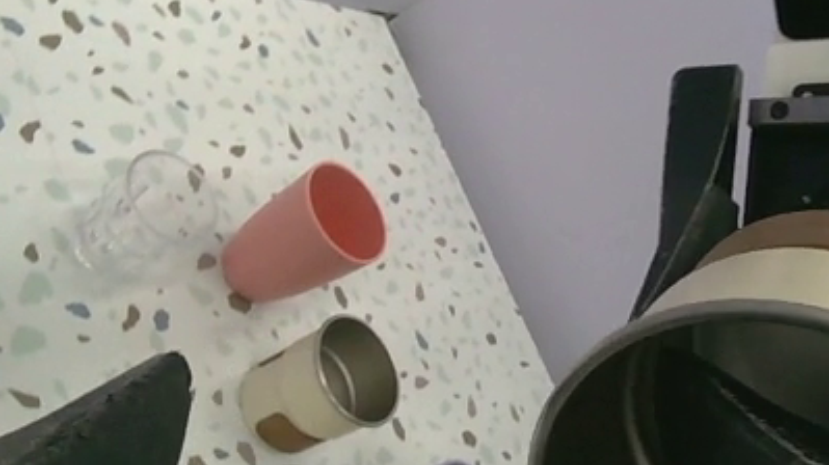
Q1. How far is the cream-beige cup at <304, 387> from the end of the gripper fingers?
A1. Around 38.1 centimeters to the cream-beige cup at <304, 387>.

